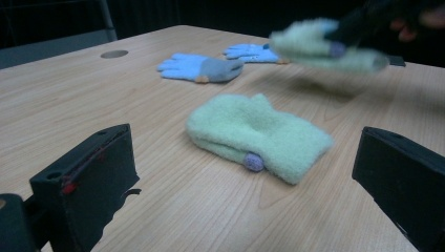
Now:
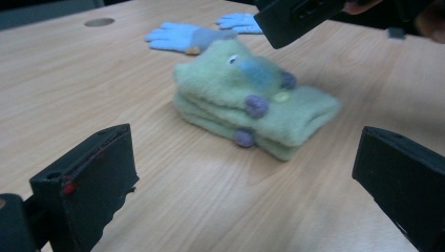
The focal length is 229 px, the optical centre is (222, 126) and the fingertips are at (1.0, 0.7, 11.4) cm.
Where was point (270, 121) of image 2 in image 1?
[277, 146]
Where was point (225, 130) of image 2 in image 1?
[235, 155]
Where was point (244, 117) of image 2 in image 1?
[252, 141]
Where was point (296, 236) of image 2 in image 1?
out of view
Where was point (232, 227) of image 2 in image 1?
[244, 251]
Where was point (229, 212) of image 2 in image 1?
[241, 236]
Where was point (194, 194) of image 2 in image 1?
[206, 218]
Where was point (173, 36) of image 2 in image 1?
[183, 66]
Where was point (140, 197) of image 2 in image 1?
[152, 221]
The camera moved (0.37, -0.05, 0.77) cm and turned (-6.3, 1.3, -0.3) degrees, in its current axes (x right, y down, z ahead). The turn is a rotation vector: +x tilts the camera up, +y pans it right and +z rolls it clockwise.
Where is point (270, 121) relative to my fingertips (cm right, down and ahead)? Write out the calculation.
Match in image 1: (277, 146)
Lens distortion: small
With the camera's turn undone = (277, 146) rotated by (6.3, -1.3, 0.3) degrees = (271, 121)
Parallax in x = 271 - 270 = 1 px, too small to triangulate
Depth ~ 15.4 cm
Right of the camera = (x - centre x) * depth / focal length = (270 - 222) * 15.4 / 229 = 3.2 cm
Down from the camera = (y - centre y) * depth / focal length = (121 - 126) * 15.4 / 229 = -0.3 cm
Offset = (right, down, depth) - fingertips = (3.2, -0.3, 15.4) - (1.0, 0.7, 11.4) = (2.2, -1.0, 4.0) cm
Between the fingers? no
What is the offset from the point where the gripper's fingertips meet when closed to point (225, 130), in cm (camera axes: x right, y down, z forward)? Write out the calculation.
Match in image 1: (235, 155)
Lens distortion: small
With the camera's turn undone = (235, 155) rotated by (6.3, -1.3, 0.3) degrees = (230, 130)
Parallax in x = 230 - 225 = 5 px, too small to triangulate
Depth ~ 17.7 cm
Right of the camera = (x - centre x) * depth / focal length = (225 - 222) * 17.7 / 229 = 0.2 cm
Down from the camera = (y - centre y) * depth / focal length = (130 - 126) * 17.7 / 229 = 0.3 cm
Offset = (right, down, depth) - fingertips = (0.2, 0.3, 17.7) - (1.0, 0.7, 11.4) = (-0.8, -0.4, 6.3) cm
Between the fingers? no
